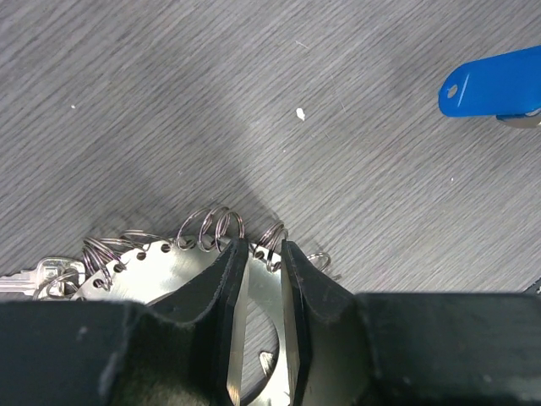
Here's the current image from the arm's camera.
Operator: Say whether point (11,275) is located less than 80 mm from the camera that shot this. True or false?
Robot: False
Operator: Tell me the distance from the viewpoint to point (63,78).
Robot: Approx. 129 mm
Operator: I'm wondering how far point (11,275) is from point (24,271).
Robot: Approx. 6 mm
Operator: Report the depth value at point (85,35).
Robot: Approx. 127 mm
Operator: Find the distance between point (30,32) and the camera.
Robot: Approx. 123 mm
